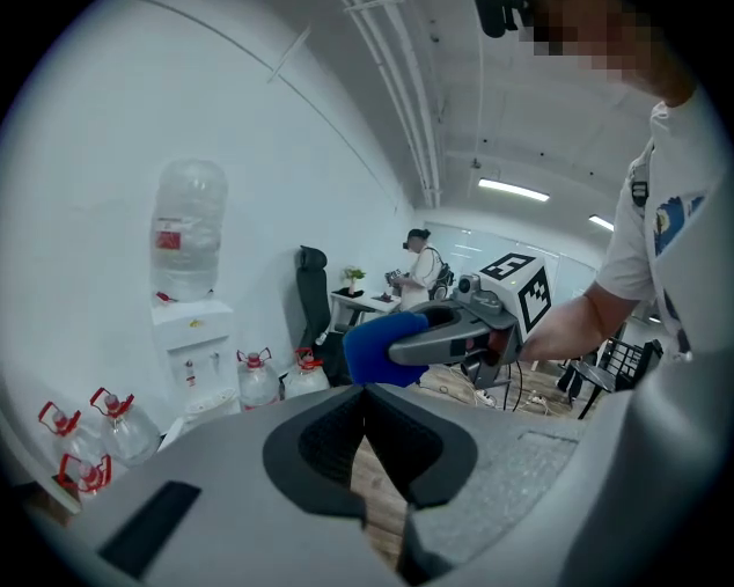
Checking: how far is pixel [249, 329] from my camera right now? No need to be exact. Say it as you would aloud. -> ninety-seven centimetres
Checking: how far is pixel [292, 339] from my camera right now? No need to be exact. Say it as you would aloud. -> one hundred thirty-four centimetres
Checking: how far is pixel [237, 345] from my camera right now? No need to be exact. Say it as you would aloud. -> ninety centimetres
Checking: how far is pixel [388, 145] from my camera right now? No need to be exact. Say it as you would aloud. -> two hundred nine centimetres
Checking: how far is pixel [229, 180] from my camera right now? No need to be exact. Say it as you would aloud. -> sixty-five centimetres
